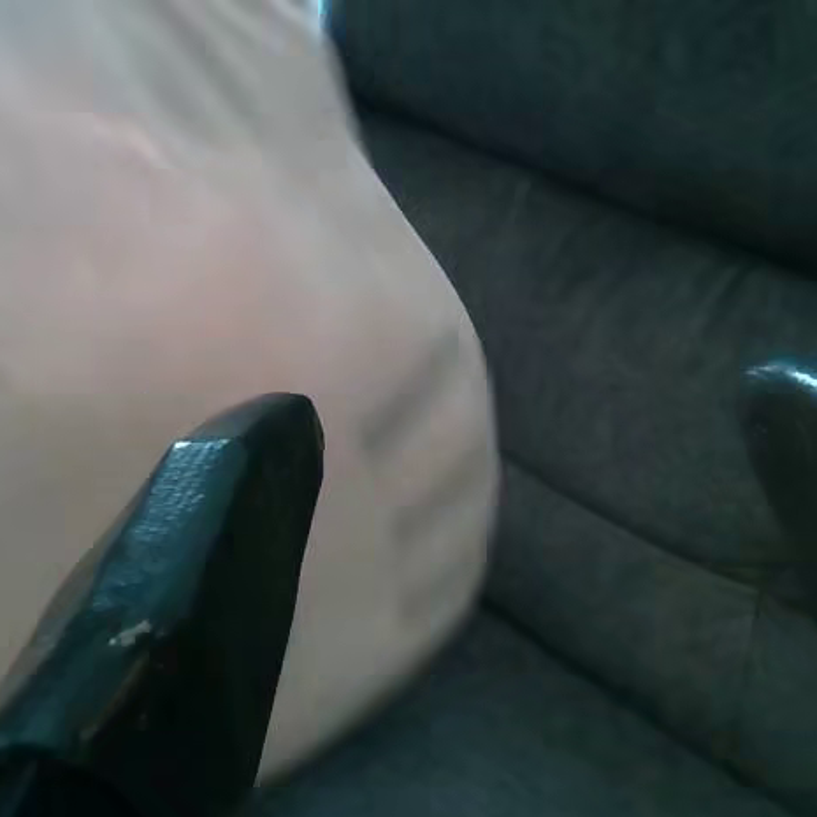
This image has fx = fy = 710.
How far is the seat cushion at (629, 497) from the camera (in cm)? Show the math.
True size ≈ 29.4 cm
Opposite edges: (571, 658), (721, 245)
Size in the image = √((721 - 571)² + (658 - 245)²) = 439 px
Distance from the camera = focal length · true size / size in the image = 710 · 29.4 / 439 = 47.5 cm
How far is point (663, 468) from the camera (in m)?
0.454
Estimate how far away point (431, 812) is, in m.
0.403
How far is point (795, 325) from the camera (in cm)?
42.1
